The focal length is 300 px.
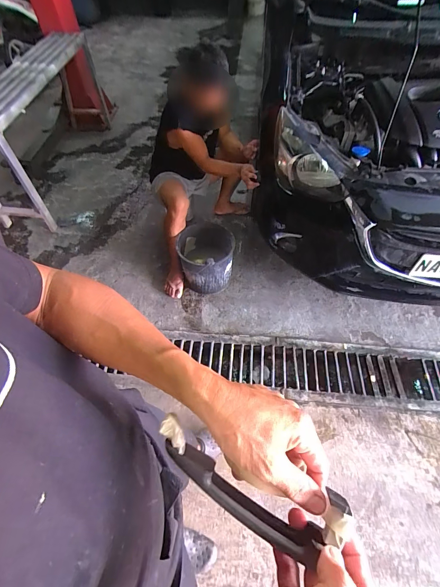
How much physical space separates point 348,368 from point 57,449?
1.55 metres

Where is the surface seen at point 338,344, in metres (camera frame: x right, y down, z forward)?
(0.597, 0.255, 1.574)

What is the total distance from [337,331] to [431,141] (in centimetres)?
93.8

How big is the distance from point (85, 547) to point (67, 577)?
0.063ft

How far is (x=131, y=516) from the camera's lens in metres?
0.28

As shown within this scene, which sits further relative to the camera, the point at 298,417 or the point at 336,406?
the point at 336,406

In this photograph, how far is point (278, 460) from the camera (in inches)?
10.50

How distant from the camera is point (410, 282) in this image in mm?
1427

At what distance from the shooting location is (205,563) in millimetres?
1030

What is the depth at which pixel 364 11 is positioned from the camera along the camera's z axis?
1825 millimetres

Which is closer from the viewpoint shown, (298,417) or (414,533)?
(298,417)

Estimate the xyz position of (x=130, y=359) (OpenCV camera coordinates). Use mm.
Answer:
(-91, 67, 308)

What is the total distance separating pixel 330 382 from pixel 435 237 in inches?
32.22

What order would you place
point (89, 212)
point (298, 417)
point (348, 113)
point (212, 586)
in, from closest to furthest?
point (298, 417)
point (212, 586)
point (348, 113)
point (89, 212)

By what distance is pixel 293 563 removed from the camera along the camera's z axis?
28.6 centimetres

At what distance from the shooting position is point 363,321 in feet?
5.48

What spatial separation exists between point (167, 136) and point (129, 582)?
188.3cm

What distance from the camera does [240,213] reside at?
6.958ft

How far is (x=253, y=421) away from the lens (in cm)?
26.6

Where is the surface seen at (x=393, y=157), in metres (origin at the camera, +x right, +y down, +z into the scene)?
(0.752, -0.594, 1.341)

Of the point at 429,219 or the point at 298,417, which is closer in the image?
the point at 298,417

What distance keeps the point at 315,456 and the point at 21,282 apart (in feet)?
1.06

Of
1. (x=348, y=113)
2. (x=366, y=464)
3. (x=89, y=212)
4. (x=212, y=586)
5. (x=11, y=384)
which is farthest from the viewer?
(x=89, y=212)
